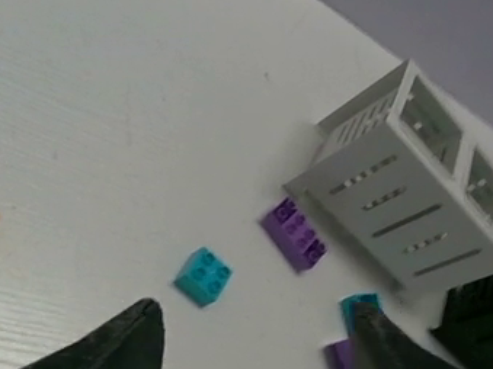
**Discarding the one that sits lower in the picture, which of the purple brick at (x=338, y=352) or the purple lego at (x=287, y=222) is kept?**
The purple lego

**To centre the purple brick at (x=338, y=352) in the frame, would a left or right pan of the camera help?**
Right

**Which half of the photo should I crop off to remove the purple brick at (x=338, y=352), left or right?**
Right

